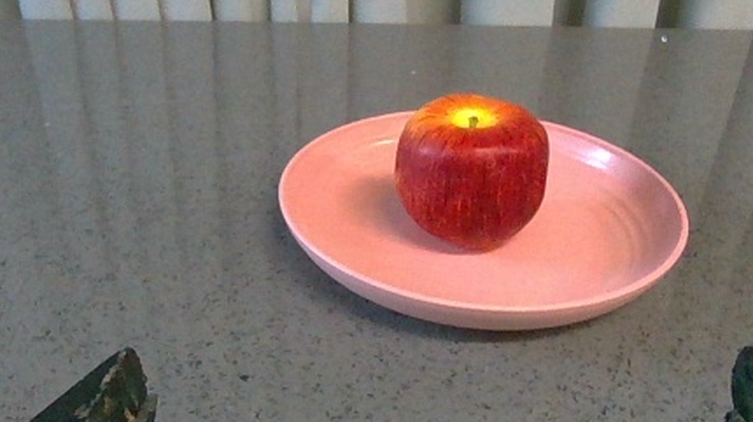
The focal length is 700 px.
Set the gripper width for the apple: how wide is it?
0.068 m

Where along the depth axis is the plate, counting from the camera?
0.349 m

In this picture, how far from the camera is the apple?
0.299 m

